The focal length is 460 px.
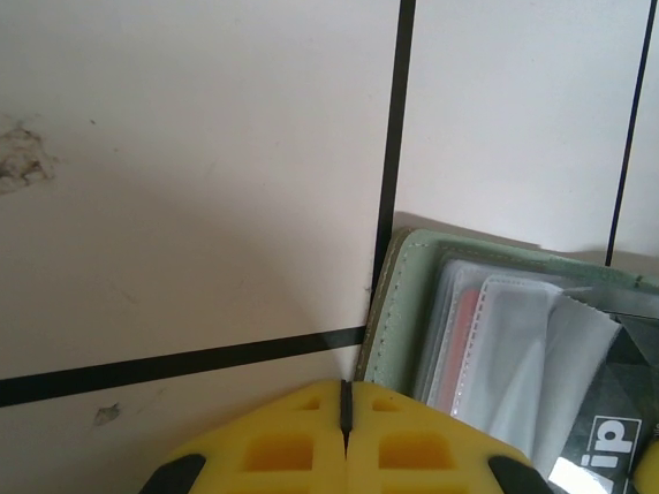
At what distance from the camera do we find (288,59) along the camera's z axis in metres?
0.075

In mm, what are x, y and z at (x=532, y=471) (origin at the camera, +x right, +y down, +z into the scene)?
(27, 30, 60)

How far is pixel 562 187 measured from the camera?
127mm

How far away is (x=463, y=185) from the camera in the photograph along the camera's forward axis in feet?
0.342

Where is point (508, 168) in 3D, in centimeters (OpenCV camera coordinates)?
(4.5, -2.0, 11.2)

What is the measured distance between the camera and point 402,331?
9.5 cm

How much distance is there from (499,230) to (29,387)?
10.2 cm

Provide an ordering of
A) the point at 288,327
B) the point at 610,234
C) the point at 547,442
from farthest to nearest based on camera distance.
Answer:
1. the point at 610,234
2. the point at 547,442
3. the point at 288,327

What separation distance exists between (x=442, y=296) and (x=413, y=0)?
0.194 ft

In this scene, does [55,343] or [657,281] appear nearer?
[55,343]

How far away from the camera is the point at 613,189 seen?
14.3 centimetres

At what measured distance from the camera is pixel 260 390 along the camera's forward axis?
8.5 centimetres

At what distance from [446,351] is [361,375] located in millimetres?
18

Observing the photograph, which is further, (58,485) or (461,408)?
(461,408)

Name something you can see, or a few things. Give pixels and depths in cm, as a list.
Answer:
- red card [470, 317]: 9.6 cm
- dark card [653, 386]: 12.0 cm

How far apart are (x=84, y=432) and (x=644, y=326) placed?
0.130 meters

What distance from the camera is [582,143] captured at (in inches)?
5.06

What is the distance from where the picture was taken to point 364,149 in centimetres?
8.7
